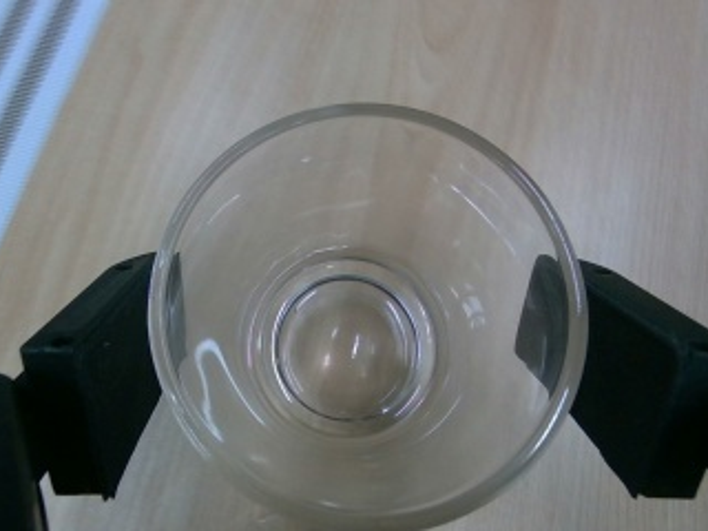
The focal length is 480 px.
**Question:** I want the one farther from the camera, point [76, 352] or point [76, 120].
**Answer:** Point [76, 120]

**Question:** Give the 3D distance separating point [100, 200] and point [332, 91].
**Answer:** 10.7 centimetres

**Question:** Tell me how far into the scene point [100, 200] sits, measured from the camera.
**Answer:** 19.0 centimetres

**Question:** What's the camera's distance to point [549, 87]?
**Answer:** 20.2 centimetres

